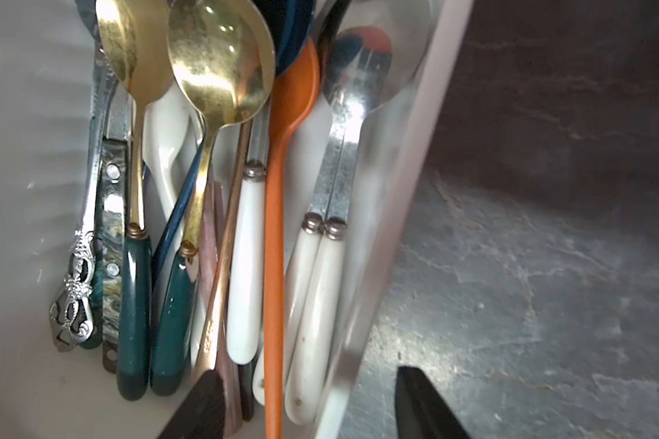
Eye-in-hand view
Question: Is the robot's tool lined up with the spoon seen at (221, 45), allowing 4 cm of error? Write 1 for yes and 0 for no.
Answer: 0

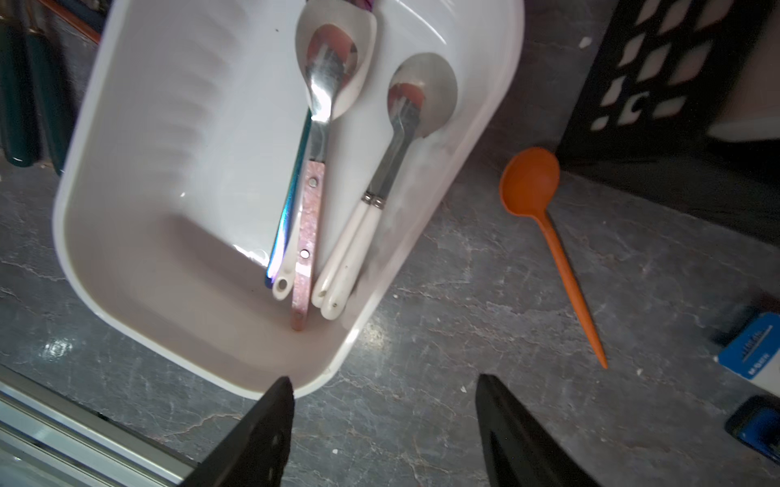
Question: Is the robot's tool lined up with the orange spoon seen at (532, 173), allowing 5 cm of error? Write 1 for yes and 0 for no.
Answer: 0

